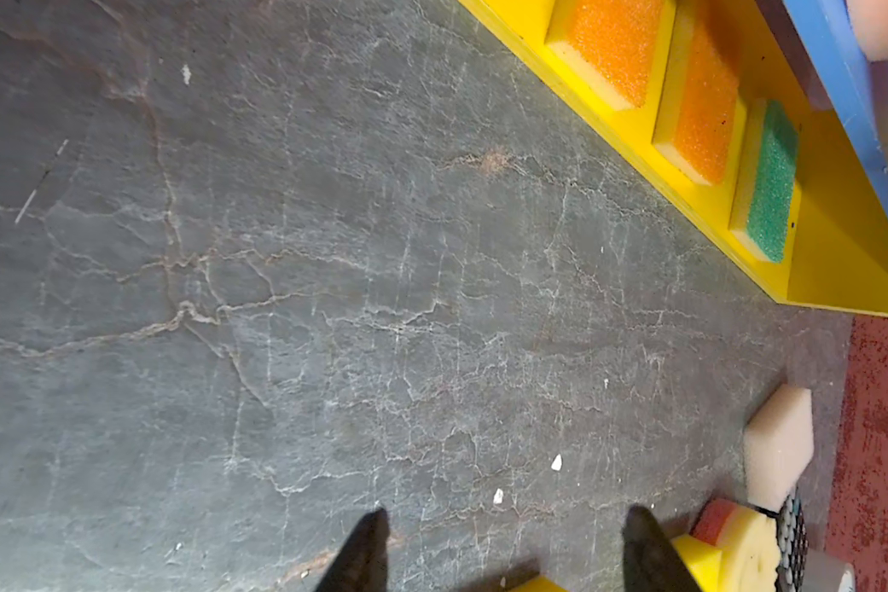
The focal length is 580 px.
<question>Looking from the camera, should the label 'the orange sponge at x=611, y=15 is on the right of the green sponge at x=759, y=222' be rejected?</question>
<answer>yes</answer>
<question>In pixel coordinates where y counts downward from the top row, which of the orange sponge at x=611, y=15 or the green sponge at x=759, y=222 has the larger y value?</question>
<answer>the green sponge</answer>
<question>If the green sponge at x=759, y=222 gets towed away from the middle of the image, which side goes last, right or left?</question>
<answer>left</answer>
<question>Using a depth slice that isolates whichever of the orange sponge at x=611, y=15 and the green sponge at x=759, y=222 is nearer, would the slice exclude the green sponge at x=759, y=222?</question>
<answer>yes</answer>
